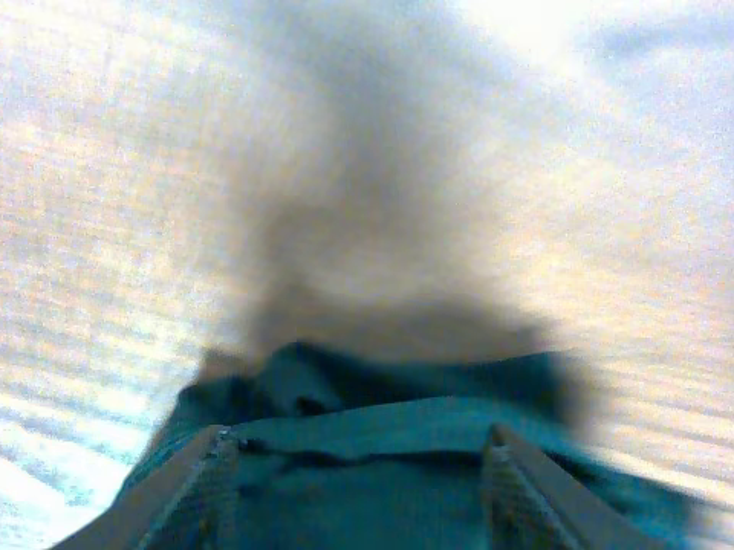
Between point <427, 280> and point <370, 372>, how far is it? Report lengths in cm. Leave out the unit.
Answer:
4.6
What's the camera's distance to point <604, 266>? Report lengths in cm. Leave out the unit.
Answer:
23.2
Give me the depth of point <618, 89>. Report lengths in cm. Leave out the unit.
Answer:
25.0
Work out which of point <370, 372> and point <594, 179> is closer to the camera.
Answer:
point <370, 372>
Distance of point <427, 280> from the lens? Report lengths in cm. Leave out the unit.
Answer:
21.5
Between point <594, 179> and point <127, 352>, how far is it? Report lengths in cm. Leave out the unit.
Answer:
21.9
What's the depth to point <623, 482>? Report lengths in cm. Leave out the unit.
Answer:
21.5
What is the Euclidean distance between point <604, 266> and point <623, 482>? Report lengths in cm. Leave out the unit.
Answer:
9.4
